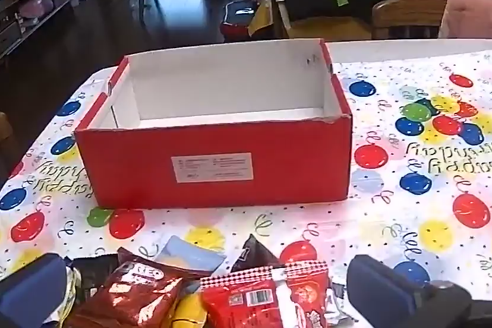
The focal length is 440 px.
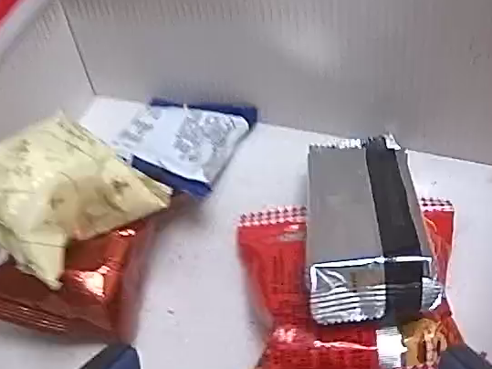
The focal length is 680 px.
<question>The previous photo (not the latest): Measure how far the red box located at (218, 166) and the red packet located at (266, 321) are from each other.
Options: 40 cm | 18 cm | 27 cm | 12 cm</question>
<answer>18 cm</answer>
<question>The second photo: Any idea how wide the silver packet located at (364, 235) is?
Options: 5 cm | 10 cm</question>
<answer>5 cm</answer>
